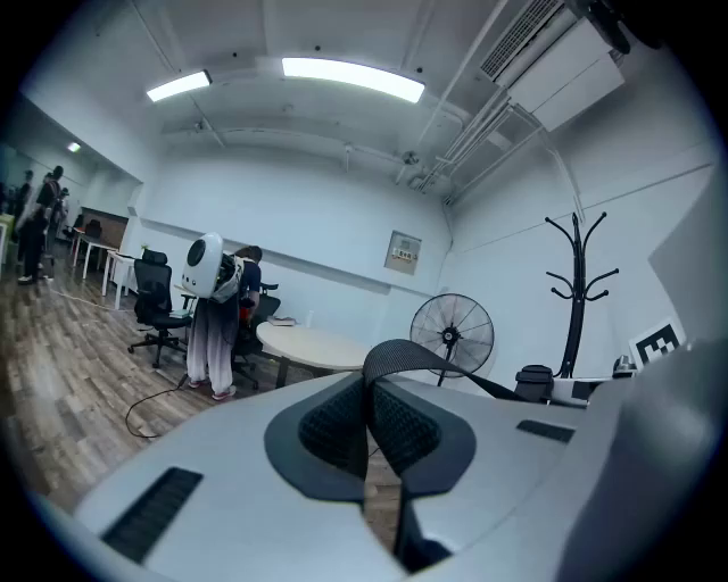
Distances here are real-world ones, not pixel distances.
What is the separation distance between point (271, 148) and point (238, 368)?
12.209 ft

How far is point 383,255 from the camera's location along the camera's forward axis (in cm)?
265.9

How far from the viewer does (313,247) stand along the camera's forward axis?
2489 millimetres

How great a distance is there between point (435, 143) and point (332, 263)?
232.9cm

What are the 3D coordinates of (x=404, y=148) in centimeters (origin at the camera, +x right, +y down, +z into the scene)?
(59.6, -215.4, 213.9)

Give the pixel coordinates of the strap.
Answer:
(394,355)

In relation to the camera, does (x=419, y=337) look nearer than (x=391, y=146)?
Yes

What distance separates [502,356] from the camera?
1.318 m

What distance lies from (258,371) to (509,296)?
3.429 m

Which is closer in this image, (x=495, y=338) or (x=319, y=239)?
(x=495, y=338)

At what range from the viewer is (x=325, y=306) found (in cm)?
256.0

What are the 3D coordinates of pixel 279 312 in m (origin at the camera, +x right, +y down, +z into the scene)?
(-1.308, 0.337, 2.454)

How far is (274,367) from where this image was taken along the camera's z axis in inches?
100.15

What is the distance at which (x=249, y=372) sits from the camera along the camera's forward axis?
7.036ft

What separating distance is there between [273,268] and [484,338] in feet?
9.493

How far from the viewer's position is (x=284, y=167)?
7.932 feet

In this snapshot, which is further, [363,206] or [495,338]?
[363,206]

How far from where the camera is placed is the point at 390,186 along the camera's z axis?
107.06 inches
